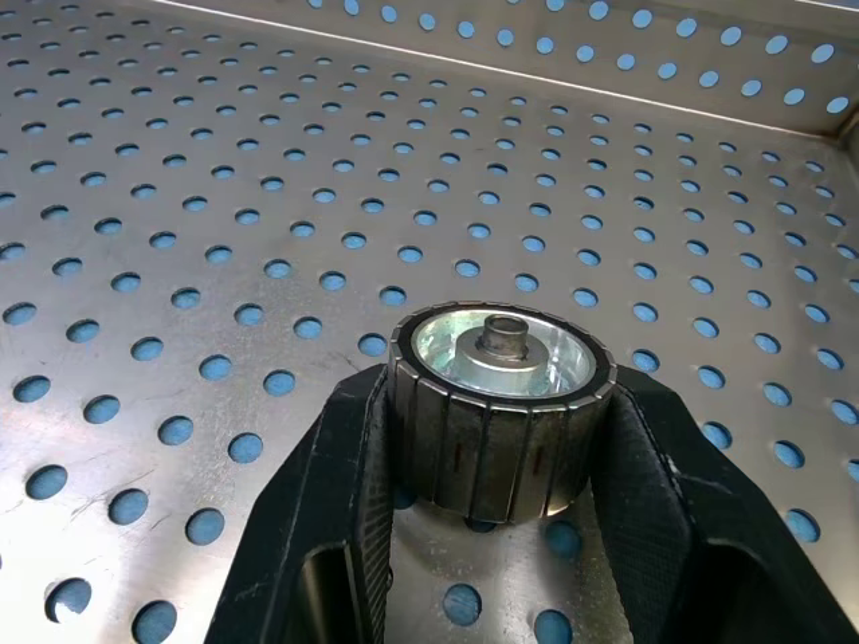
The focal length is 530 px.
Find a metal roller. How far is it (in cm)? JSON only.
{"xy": [499, 392], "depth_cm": 8.0}
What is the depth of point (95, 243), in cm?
14.4
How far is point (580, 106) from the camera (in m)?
0.22
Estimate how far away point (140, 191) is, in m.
0.16
